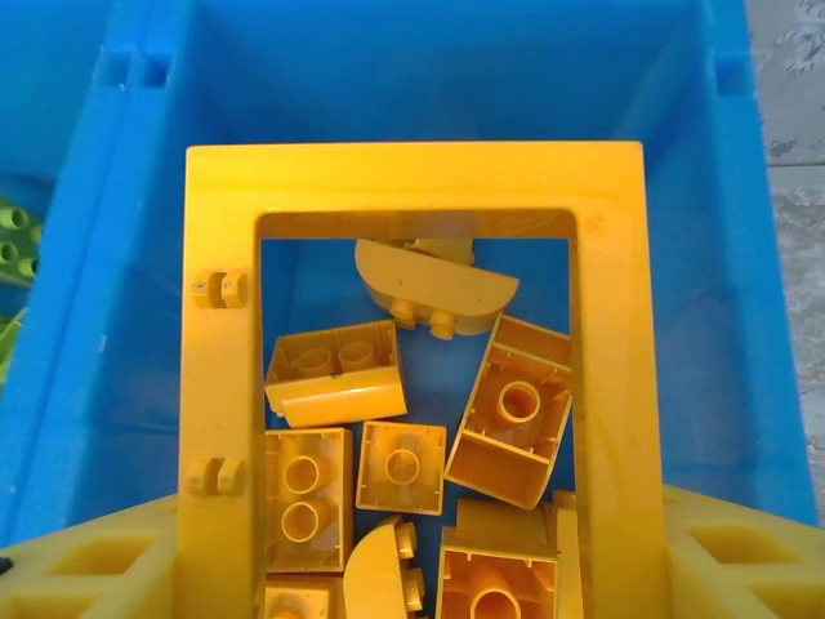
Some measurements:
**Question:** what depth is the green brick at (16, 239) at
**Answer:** 218 millimeters

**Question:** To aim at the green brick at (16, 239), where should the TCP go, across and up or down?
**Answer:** 174 millimeters to the left; 7 millimeters up

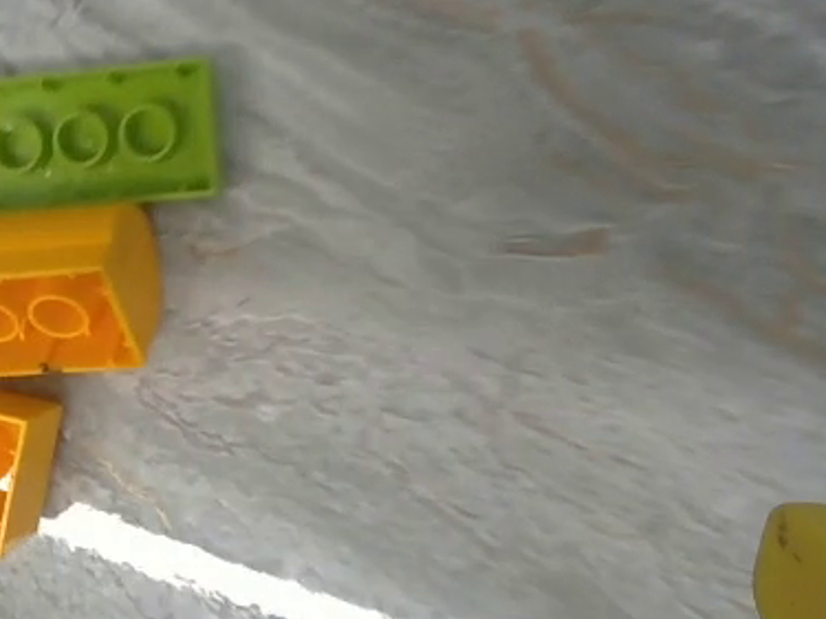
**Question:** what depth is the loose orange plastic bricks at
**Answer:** 185 millimeters

